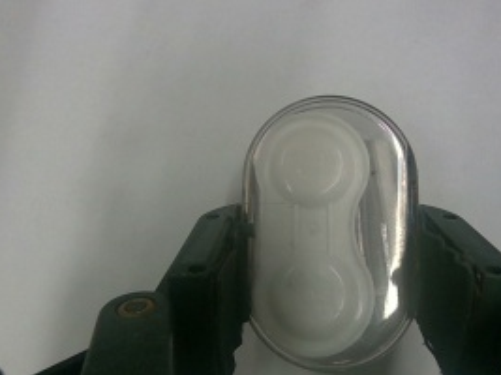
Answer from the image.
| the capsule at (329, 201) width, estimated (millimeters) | 33 |
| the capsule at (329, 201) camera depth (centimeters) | 8.0 |
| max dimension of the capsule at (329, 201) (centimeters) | 5.5 |
